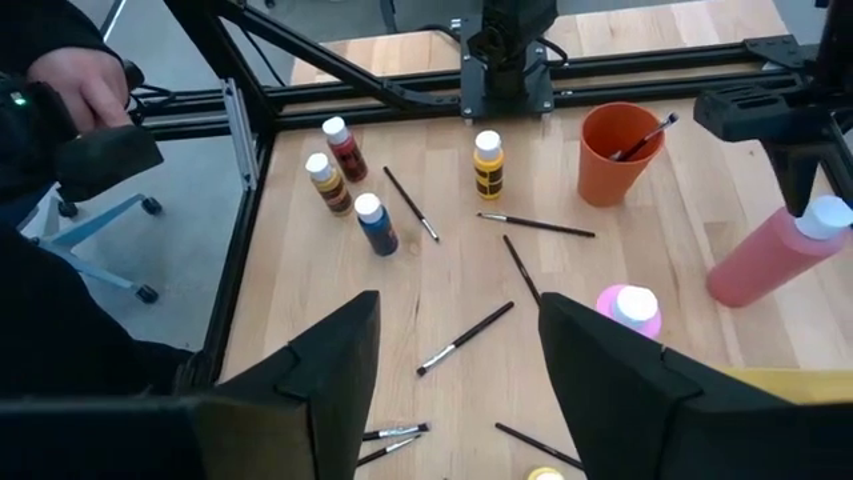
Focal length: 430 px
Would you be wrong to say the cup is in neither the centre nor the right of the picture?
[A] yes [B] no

[A] yes

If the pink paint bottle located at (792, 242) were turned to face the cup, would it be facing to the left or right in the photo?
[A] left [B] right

[A] left

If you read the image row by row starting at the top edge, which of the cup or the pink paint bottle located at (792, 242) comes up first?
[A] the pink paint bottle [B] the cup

[B] the cup

